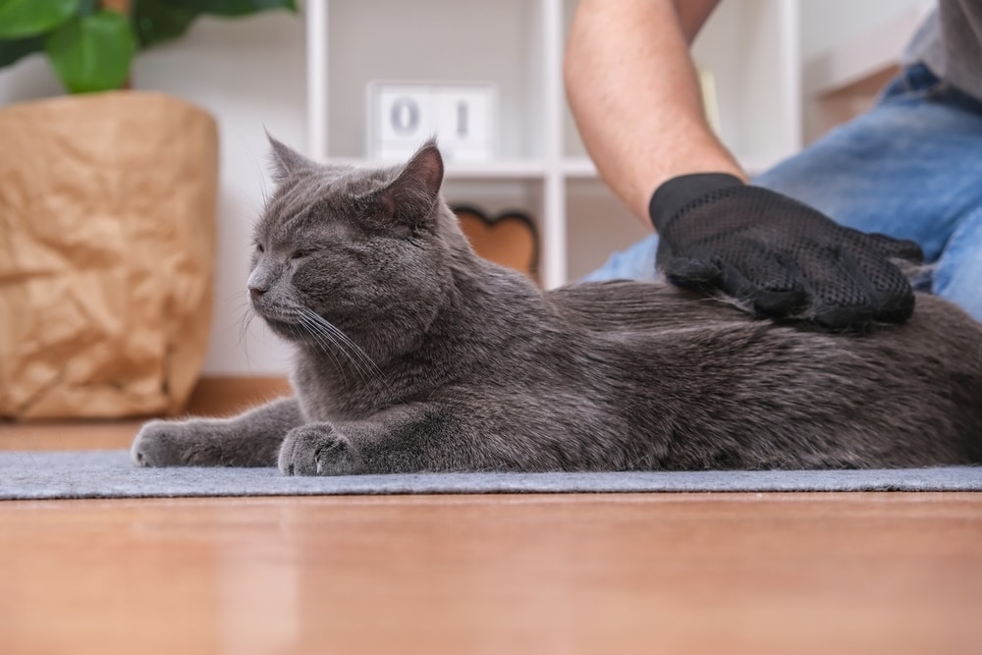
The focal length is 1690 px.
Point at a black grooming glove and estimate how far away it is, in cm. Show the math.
Location: (778, 253)
Edge pixels: (648, 210), (913, 299)
Size in the image = √((913 - 648)² + (299 - 210)²) = 280 px
True size ≈ 19.0 cm
Distance = focal length × true size / size in the image = 1690 × 19.0 / 280 = 114.7 cm
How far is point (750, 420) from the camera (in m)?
1.113
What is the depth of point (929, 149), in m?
1.407
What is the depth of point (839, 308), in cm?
112.3
